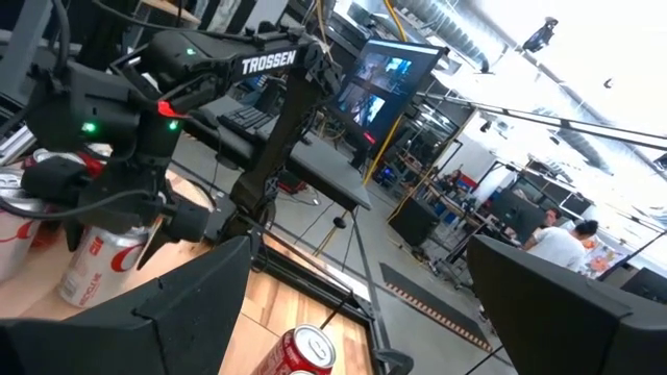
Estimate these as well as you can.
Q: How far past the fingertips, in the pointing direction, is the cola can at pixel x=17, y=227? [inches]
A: 8.5 in
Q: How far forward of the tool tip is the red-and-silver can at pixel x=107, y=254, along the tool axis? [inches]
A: 9.2 in
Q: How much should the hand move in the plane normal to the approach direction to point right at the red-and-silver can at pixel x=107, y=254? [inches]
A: left: 10.4 in, then down: 5.8 in
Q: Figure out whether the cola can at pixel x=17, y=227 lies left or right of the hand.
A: left
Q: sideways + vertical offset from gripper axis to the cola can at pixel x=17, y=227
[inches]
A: left: 13.3 in, then down: 4.1 in
